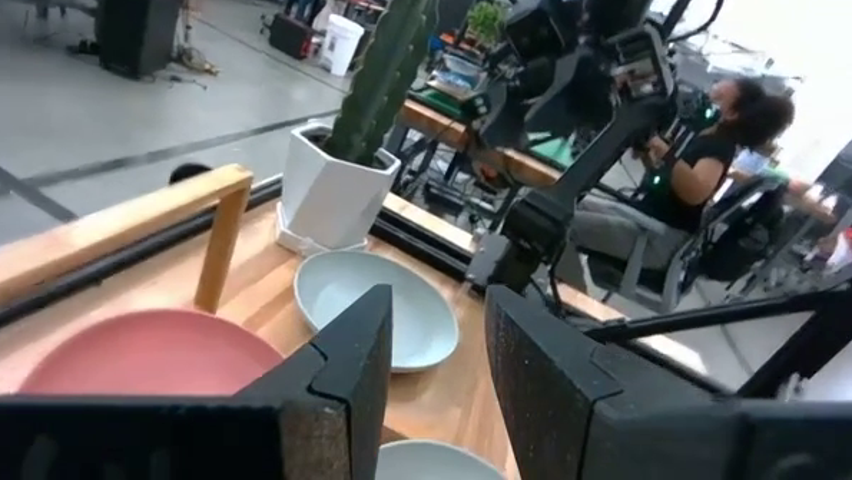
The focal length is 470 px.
[request] camera view, up or down, to get the fingers pointed at the pink plate near column 152, row 351
Return JSON.
[reply] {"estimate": "down"}
[request] Give the lateral move that would center the gripper on the pink plate near column 152, row 351. Report lengths in inches. Return JSON. Use signs: + is right.
[reply] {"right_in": -7.7}
[request] how much further forward from the jaw tips to the pink plate near column 152, row 351
Report lengths in inches. Return JSON.
[reply] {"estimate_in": 7.5}
